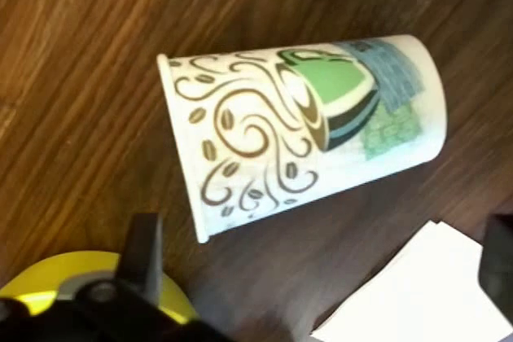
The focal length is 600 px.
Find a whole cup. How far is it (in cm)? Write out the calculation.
Pixel: (308, 127)
Opposite edges: (293, 46), (327, 196)
Span in pixels = √((327 − 293)² + (196 − 46)²) = 154 px
Physical span ≈ 6.0 cm
Distance = focal length × physical span / span in pixels = 600 × 6.0 / 154 = 23.4 cm
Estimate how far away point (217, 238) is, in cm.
37.0
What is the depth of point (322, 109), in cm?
21.9
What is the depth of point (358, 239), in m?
0.374
